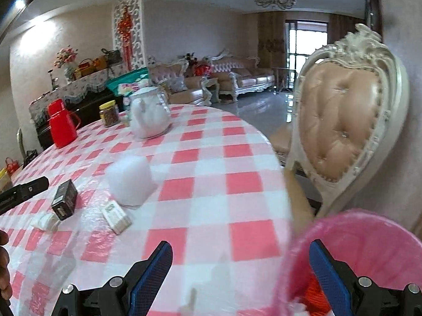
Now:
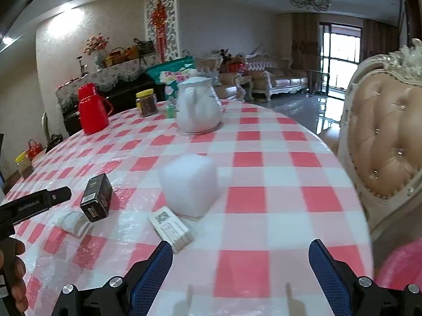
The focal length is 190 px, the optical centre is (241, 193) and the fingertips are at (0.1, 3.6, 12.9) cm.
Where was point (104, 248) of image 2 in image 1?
[70, 239]
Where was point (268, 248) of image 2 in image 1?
[188, 225]
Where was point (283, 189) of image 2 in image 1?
[210, 177]
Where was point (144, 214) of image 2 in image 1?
[99, 208]
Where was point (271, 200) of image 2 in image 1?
[198, 188]
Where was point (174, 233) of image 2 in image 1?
[116, 218]
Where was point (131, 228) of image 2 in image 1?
[90, 220]
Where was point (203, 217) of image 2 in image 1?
[141, 206]
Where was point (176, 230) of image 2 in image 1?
[118, 215]
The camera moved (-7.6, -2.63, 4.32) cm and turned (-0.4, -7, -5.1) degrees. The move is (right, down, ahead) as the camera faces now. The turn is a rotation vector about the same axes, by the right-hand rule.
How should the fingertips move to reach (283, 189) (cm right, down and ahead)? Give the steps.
Same point in image 1: (210, 177)
Lens distortion: small
With the camera's turn undone = (210, 177) rotated by (0.4, 7, 5.1) degrees = (235, 174)
Disparity in x = 235 - 283 = -48 px
Pixels from centre = 235 - 241 = -6 px
Depth = (focal length * move right - pixels from centre * move ahead) / disparity = (190 * (-7.6) - (-6) * 4.32) / (-48) = (-1444 - (-25.92)) / (-48) = -1418.08 / (-48) = 29.5 cm
Right of the camera = (x - centre x) * depth / focal length = (283 - 241) * 29.5 / 190 = 6.5 cm
Down from the camera = (y - centre y) * depth / focal length = (189 - 193) * 29.5 / 190 = -0.6 cm
From the fingertips = (right, down, depth) - fingertips = (6.5, -0.6, 29.5) - (0.1, 3.6, 12.9) = (6.4, -4.2, 16.6) cm
Is that point where the fingertips would close? no
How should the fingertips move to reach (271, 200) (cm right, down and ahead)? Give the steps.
Same point in image 1: (198, 188)
Lens distortion: small
With the camera's turn undone = (198, 188) rotated by (0.4, 7, 5.1) degrees = (222, 184)
Disparity in x = 222 - 271 = -49 px
Pixels from centre = 222 - 241 = -19 px
Depth = (focal length * move right - pixels from centre * move ahead) / disparity = (190 * (-7.6) - (-19) * 4.32) / (-49) = (-1444 - (-82.08)) / (-49) = -1361.92 / (-49) = 27.8 cm
Right of the camera ≈ 4.4 cm
Down from the camera ≈ 1.2 cm
From the fingertips = (right, down, depth) - fingertips = (4.4, 1.2, 27.8) - (0.1, 3.6, 12.9) = (4.3, -2.4, 14.9) cm
Is that point where the fingertips would close? no
